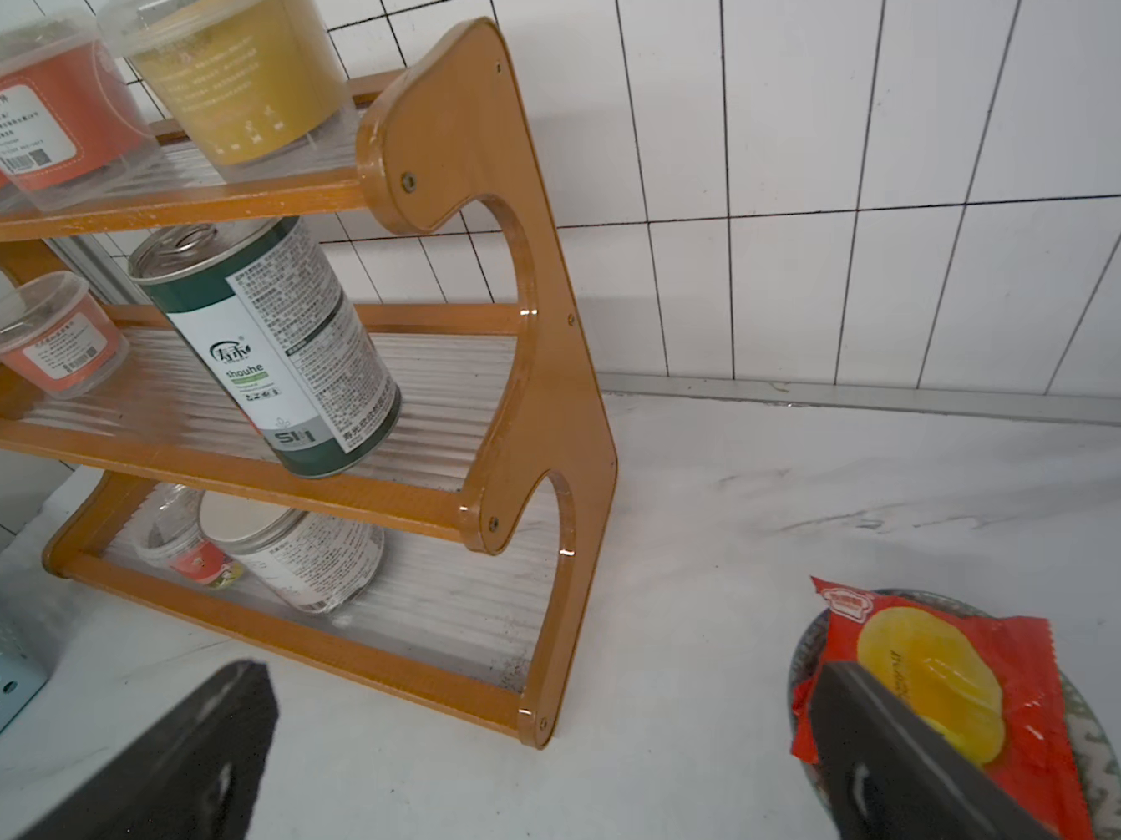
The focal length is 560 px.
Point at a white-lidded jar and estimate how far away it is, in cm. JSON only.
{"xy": [310, 553], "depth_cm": 37.2}
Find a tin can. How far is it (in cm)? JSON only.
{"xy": [243, 285], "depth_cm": 23.3}
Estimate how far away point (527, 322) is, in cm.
28.9
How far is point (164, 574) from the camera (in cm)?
49.4
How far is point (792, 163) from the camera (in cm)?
35.5
